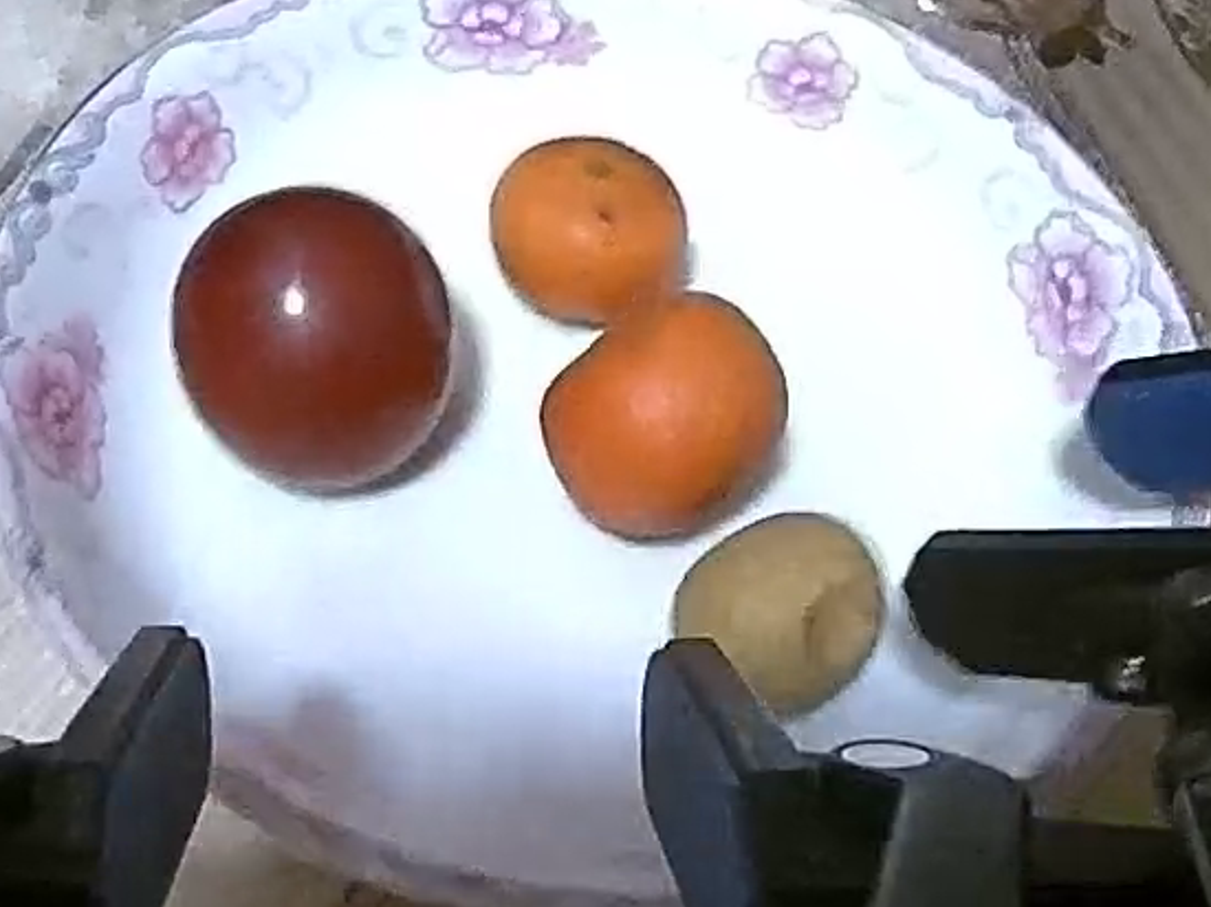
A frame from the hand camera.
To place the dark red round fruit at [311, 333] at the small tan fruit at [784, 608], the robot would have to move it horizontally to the right in the image.
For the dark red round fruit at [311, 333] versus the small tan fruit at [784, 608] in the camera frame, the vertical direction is up.
